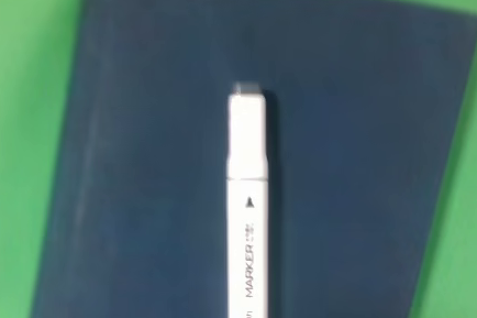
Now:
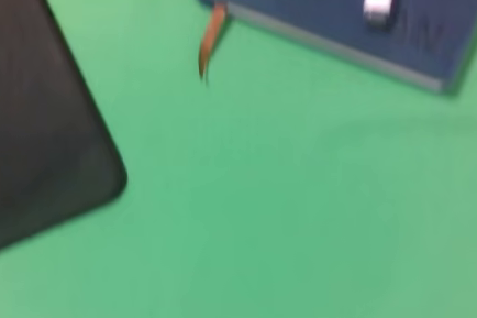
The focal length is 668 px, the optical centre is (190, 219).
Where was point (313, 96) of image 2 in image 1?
out of view
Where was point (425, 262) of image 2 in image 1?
out of view
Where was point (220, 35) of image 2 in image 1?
out of view
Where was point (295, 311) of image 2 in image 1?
out of view
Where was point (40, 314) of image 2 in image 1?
out of view
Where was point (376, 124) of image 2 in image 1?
out of view
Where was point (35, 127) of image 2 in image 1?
out of view
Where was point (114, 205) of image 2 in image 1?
out of view
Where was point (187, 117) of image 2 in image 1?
out of view
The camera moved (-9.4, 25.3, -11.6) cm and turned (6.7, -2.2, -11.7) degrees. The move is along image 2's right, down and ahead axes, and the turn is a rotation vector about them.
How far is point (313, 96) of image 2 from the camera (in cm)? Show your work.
Match in image 1: out of view, so can't triangulate
Depth ≈ 40.8 cm
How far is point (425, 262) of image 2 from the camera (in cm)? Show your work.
Match in image 1: out of view, so can't triangulate
Depth ≈ 39.5 cm
